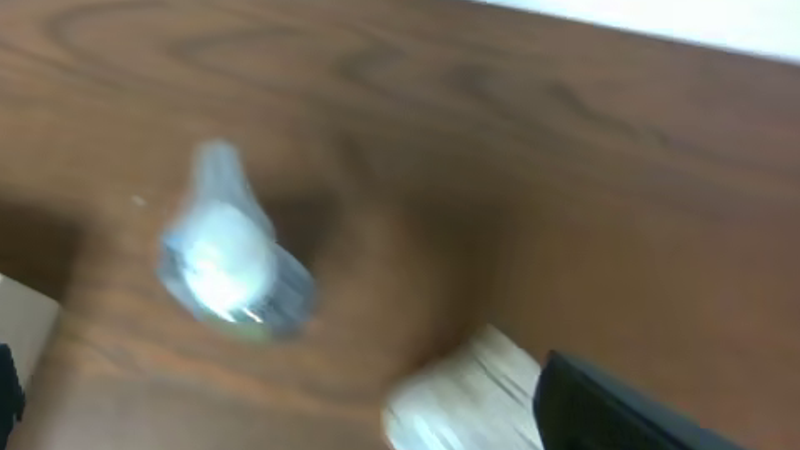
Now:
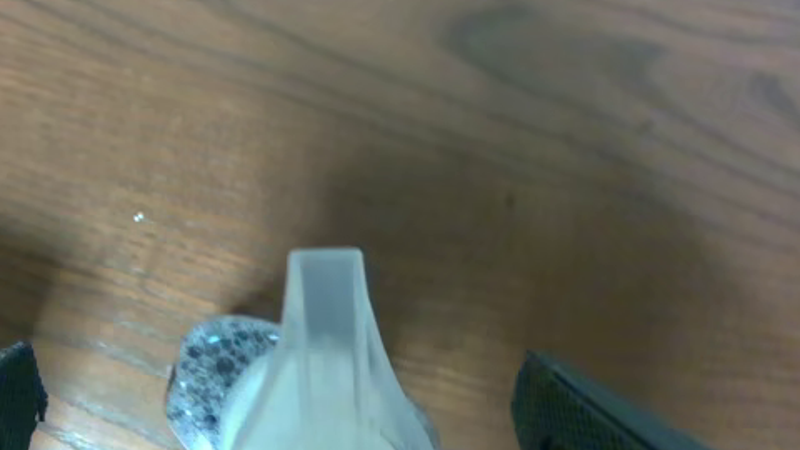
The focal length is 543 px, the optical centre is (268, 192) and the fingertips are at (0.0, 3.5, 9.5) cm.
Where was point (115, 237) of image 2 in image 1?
[121, 213]
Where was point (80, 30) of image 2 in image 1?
[91, 81]
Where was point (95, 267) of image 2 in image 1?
[109, 234]
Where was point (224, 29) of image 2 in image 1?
[190, 75]
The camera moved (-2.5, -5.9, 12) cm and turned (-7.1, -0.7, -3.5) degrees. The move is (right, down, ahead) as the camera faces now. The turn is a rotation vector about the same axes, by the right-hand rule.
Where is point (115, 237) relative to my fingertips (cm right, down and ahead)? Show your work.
Match in image 1: (121, 213)
Lens distortion: small
Without the rotation = (121, 213) rotated by (7.1, 0.7, 3.5) degrees = (129, 137)
Disparity in y = 137 - 237 = -100 px
Pixels from centre = 137 - 192 = -55 px
Depth = (focal length · move down - pixels from centre · move ahead) / disparity = (543 · (-5.9) - (-55) · 12) / (-100) = (-3203.7 - (-660)) / (-100) = -2543.7 / (-100) = 25.4 cm
Right of the camera = (x - centre x) · depth / focal length = (115 - 268) · 25.4 / 543 = -7.2 cm
Down from the camera = (y - centre y) · depth / focal length = (237 - 192) · 25.4 / 543 = 2.1 cm
From the fingertips = (right, down, depth) - fingertips = (-7.2, 2.1, 25.4) - (0.0, 3.5, 9.5) = (-7.2, -1.4, 15.9) cm
Is that point where the fingertips would close? no
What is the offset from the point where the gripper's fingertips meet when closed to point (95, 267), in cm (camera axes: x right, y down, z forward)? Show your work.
Match in image 1: (109, 234)
Lens distortion: small
Without the rotation = (109, 234) rotated by (7.1, 0.7, 3.5) degrees = (116, 157)
Disparity in y = 157 - 267 = -110 px
Pixels from centre = 157 - 192 = -35 px
Depth = (focal length · move down - pixels from centre · move ahead) / disparity = (543 · (-5.9) - (-35) · 12) / (-110) = (-3203.7 - (-420)) / (-110) = -2783.7 / (-110) = 25.3 cm
Right of the camera = (x - centre x) · depth / focal length = (95 - 268) · 25.3 / 543 = -8.1 cm
Down from the camera = (y - centre y) · depth / focal length = (267 - 192) · 25.3 / 543 = 3.5 cm
From the fingertips = (right, down, depth) - fingertips = (-8.1, 3.5, 25.3) - (0.0, 3.5, 9.5) = (-8.1, 0.0, 15.8) cm
Is that point where the fingertips would close? no
